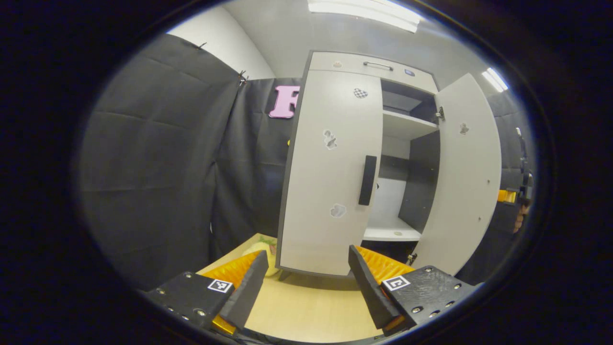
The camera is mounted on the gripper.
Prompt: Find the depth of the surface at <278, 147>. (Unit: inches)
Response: 38.5 in.

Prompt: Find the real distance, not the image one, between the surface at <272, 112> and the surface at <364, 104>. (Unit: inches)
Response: 30.0 in.

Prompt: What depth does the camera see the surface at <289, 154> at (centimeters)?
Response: 46.1 cm.

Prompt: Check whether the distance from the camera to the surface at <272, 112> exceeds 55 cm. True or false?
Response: True.

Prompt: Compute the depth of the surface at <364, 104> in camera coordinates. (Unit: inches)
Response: 16.3 in.

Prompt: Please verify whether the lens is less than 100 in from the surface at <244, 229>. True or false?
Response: True.

